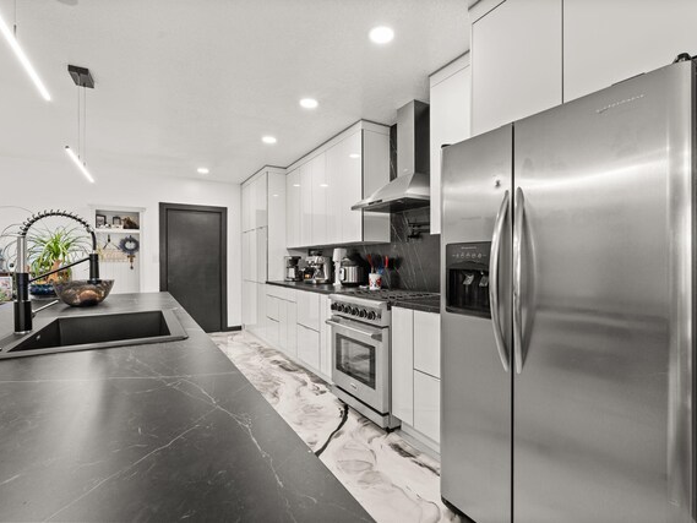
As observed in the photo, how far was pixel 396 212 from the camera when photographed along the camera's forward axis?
136 inches

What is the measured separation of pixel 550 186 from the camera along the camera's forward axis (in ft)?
3.99

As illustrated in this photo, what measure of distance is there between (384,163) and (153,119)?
2115 millimetres

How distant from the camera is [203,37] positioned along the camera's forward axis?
218cm

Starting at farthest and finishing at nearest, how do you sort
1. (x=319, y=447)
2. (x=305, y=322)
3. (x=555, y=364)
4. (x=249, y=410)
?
1. (x=305, y=322)
2. (x=319, y=447)
3. (x=555, y=364)
4. (x=249, y=410)

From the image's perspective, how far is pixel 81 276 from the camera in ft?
16.7

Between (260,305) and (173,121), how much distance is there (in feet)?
8.56

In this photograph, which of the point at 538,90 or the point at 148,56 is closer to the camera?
the point at 538,90

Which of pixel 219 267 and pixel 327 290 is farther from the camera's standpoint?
pixel 219 267

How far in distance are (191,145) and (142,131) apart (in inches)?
20.1

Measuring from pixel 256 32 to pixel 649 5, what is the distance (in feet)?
6.01

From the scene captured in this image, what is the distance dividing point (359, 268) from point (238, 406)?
314 cm

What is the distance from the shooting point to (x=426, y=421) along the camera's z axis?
2.16 m

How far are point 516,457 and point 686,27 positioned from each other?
1466 millimetres

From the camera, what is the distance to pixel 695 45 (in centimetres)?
103

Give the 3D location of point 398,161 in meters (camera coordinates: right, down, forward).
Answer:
(0.42, -0.83, 3.08)

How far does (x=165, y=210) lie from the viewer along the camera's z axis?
563 cm

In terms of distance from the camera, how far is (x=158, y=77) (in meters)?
2.65

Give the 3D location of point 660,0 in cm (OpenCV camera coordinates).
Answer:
(96, -80, 110)

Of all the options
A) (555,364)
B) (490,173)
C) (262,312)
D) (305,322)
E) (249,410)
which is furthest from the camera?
(262,312)

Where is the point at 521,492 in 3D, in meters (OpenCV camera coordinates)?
(0.62, 0.83, 1.31)

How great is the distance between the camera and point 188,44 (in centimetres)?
226

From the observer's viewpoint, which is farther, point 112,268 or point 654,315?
point 112,268
